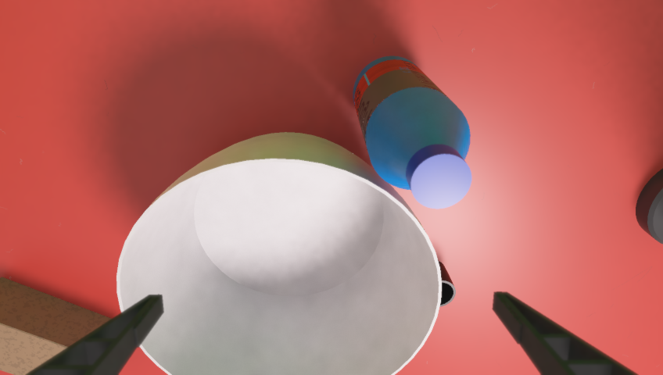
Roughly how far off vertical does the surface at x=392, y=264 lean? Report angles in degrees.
16 degrees.
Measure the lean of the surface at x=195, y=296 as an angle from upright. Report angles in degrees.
15 degrees.
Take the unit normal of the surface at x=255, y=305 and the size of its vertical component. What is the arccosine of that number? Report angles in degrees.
73 degrees.
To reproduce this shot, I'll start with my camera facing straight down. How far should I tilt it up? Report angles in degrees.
27 degrees.
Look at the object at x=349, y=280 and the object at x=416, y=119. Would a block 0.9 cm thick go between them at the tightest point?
No.
